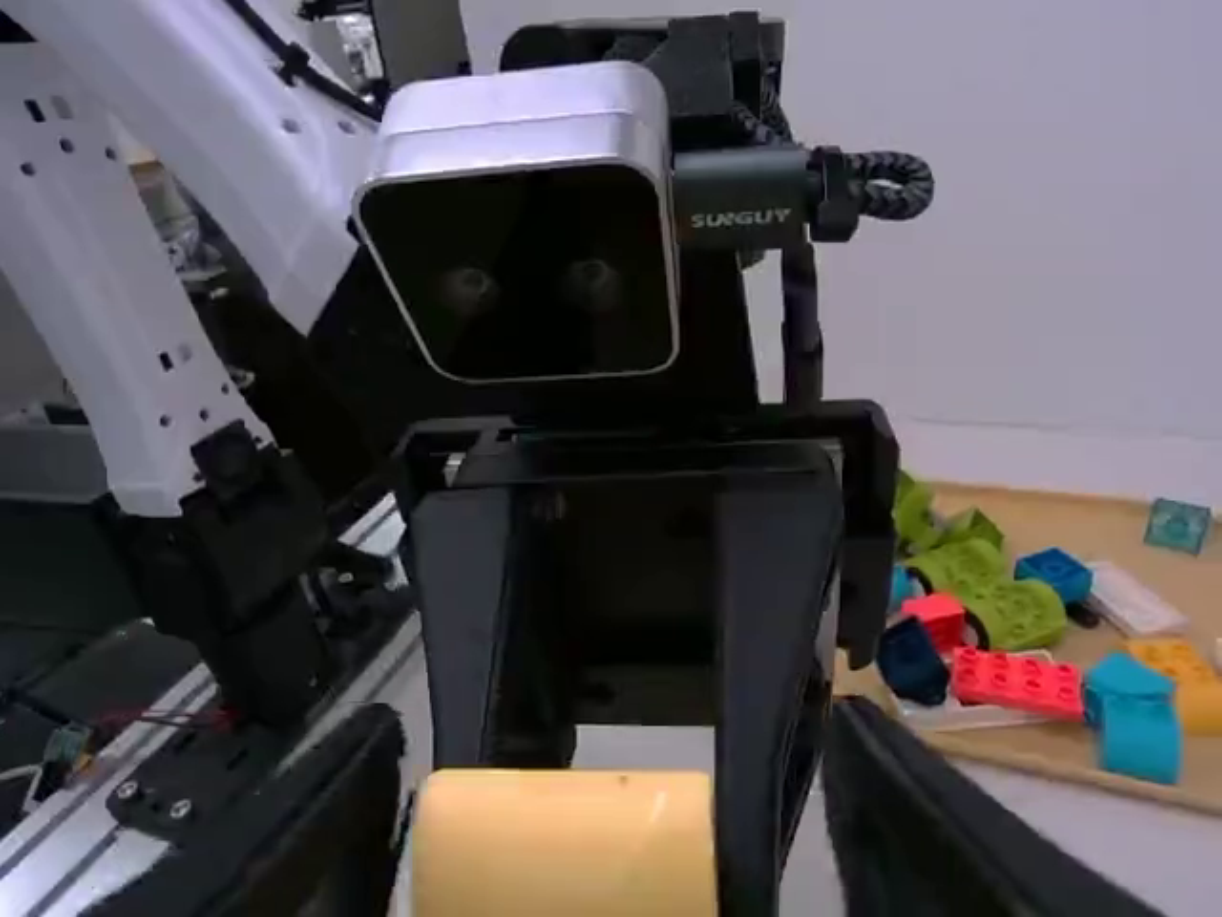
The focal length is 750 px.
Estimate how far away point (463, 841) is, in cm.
7.8
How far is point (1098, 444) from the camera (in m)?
0.656
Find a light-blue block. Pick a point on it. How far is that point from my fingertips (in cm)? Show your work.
Where the fingertips would meet: pixel (618, 742), depth ≈ 9.5 cm
Light-blue block: pixel (1140, 740), depth ≈ 37.0 cm
Ahead = object depth - fingertip depth = 37.0 - 9.5 = 27.5 cm
Right of the fingertips ≈ 26.3 cm
Down from the fingertips ≈ 10.1 cm
Straight-line distance = sqrt(ahead^2 + right^2 + down^2) = sqrt(27.5^2 + 26.3^2 + 10.1^2) = 39.4 cm
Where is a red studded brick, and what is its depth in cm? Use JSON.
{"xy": [1014, 681], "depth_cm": 41.1}
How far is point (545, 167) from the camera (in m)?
0.095
